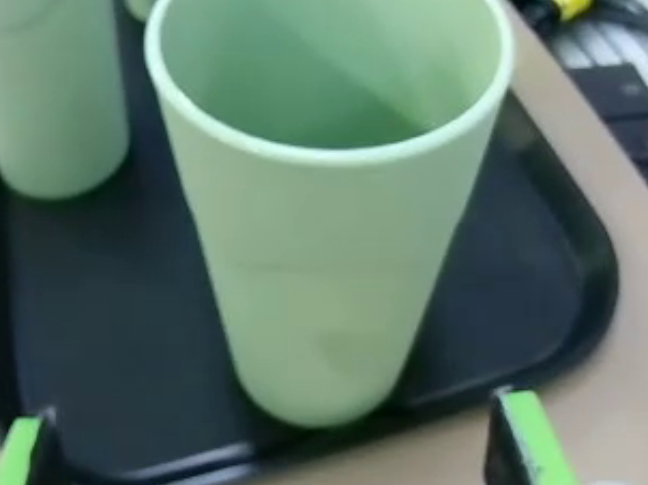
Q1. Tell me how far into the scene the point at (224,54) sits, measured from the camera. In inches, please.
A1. around 8 inches

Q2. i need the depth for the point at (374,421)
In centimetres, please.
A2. around 28 centimetres

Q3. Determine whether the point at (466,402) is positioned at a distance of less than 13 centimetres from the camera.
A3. no

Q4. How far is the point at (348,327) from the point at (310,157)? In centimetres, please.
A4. around 7 centimetres

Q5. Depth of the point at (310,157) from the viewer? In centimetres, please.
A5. around 15 centimetres

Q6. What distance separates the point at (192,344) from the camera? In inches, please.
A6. around 12 inches

